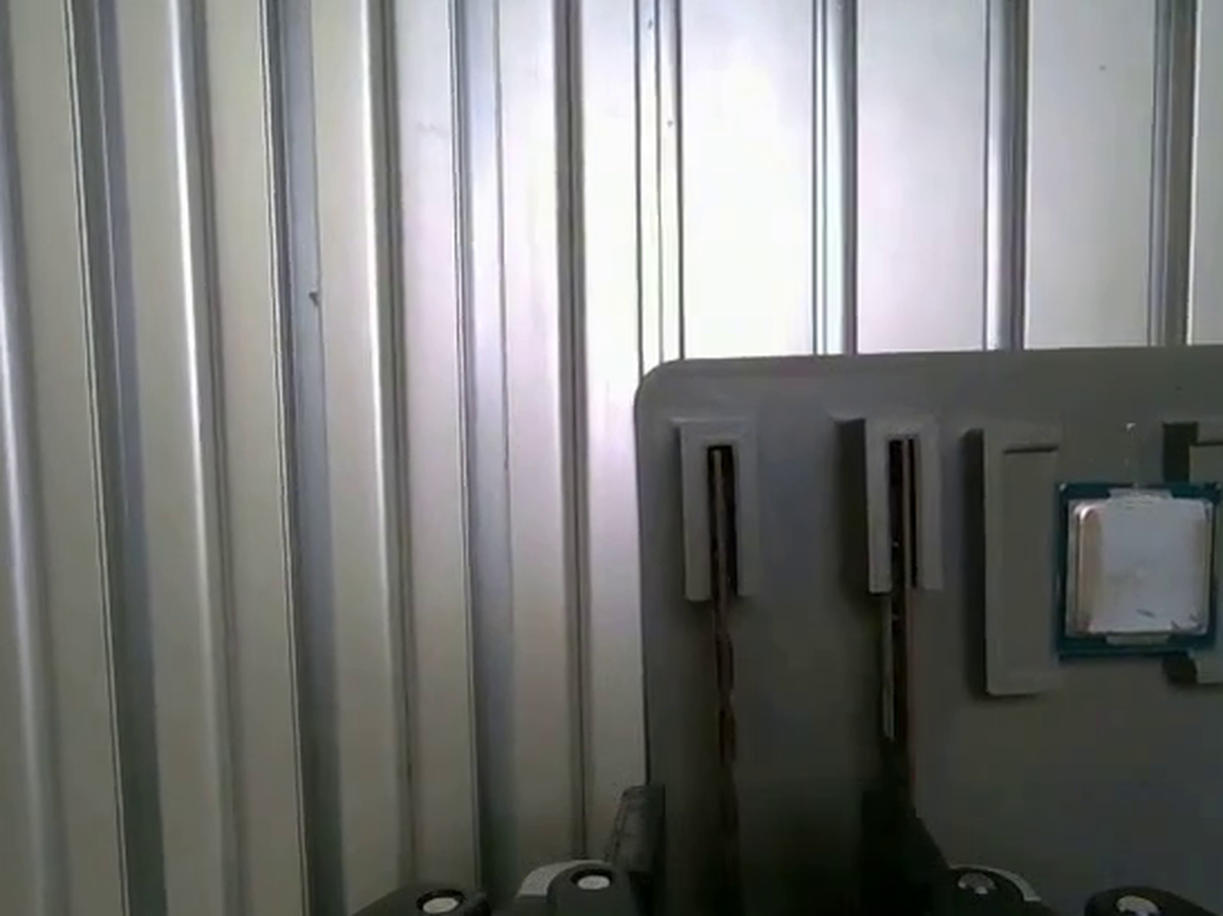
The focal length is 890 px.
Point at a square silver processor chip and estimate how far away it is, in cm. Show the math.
Position in the image: (1141, 543)
Opposite edges: (1137, 642), (1141, 492)
Size in pixels = √((1141 - 1137)² + (642 - 492)²) = 150 px
Actual size ≈ 3.2 cm
Depth = focal length · actual size / size in pixels = 890 · 3.2 / 150 = 19.0 cm
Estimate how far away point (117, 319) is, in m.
0.192
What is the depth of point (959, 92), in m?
0.198
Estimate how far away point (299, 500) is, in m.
0.197
